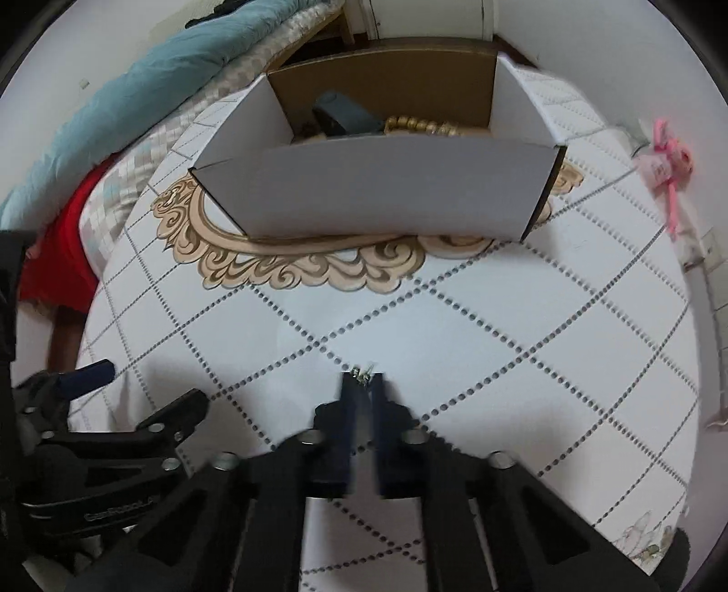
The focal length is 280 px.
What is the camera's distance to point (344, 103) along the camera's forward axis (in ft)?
0.426

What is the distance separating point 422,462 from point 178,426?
4.20 inches

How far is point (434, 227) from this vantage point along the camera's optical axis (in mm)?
140

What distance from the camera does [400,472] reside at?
7.1cm

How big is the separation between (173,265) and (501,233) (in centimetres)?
23.0

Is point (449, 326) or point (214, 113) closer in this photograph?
point (449, 326)

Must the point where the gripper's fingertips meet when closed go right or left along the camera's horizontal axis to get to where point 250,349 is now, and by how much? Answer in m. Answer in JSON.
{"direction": "left", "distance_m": 0.062}

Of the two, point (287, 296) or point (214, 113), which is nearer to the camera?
point (287, 296)

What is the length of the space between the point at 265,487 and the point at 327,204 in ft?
0.404

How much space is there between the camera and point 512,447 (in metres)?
0.104

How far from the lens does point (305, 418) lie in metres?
0.127

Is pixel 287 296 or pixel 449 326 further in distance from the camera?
pixel 287 296

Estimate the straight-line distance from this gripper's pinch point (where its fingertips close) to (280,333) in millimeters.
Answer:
53

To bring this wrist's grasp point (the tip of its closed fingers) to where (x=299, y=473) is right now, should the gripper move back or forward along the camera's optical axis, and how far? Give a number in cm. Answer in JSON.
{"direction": "back", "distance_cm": 6.5}

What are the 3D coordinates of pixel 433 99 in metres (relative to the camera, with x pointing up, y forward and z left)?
(0.154, 0.159, -0.053)

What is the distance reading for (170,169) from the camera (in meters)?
0.251

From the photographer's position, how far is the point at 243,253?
170 millimetres

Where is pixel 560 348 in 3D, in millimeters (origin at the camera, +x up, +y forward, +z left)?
(-19, 114, -99)

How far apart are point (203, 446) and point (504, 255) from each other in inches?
7.93

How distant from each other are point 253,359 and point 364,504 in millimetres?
94

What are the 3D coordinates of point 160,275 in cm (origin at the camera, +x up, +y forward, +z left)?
(2.8, 18.4, 16.4)

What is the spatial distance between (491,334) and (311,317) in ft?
0.299

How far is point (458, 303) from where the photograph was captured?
0.133m

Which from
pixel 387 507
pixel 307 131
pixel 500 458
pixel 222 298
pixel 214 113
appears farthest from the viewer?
pixel 214 113

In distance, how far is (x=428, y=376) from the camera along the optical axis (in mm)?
123

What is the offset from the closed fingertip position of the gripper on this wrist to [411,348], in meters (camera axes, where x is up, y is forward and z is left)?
(0.018, 0.001, -0.022)

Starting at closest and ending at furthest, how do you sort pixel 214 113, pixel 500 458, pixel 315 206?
pixel 500 458
pixel 315 206
pixel 214 113
